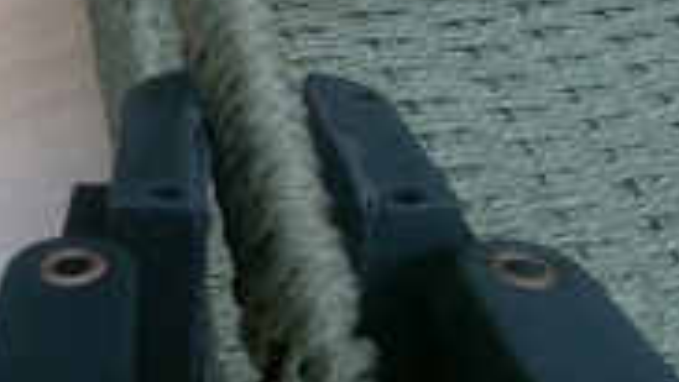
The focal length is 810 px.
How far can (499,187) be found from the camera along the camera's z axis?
0.717 ft

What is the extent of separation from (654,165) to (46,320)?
20.2 cm

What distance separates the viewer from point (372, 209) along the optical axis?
8.1cm

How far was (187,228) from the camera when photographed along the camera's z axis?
0.078 metres

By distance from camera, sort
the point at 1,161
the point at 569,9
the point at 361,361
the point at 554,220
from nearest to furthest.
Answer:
the point at 361,361 < the point at 1,161 < the point at 554,220 < the point at 569,9

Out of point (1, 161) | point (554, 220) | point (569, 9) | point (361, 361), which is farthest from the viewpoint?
point (569, 9)

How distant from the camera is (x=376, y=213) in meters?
0.080

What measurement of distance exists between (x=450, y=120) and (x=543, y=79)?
0.113 feet

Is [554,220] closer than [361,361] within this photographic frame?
No

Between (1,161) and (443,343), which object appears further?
(1,161)

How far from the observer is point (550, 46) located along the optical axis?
250 millimetres

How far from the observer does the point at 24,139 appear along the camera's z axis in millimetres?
199

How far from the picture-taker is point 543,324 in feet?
0.236

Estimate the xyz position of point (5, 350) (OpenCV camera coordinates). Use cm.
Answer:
(-2.6, 1.3, 6.1)

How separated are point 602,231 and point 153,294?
0.163 m

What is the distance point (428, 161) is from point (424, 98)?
14.1 cm

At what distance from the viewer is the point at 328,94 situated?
0.334ft

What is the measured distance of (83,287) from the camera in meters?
0.069

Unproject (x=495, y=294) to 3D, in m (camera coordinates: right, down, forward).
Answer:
(0.013, 0.009, 0.074)

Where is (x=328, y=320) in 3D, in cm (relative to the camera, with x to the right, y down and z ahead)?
(-0.1, 1.2, 7.6)

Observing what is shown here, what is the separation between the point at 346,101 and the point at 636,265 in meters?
0.138

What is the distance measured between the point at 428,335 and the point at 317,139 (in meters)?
0.027

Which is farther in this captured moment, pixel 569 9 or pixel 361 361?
pixel 569 9
